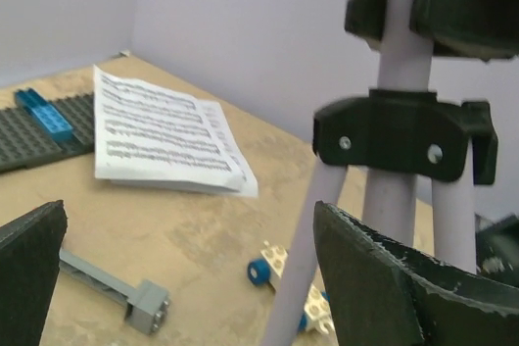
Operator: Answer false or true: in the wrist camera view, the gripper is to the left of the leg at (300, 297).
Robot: True.
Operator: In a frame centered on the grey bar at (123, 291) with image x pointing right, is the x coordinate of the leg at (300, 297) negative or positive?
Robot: Positive.
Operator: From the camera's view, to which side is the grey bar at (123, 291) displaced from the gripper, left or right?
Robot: Left.
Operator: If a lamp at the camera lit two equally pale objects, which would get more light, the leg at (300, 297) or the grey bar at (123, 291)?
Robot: The leg.
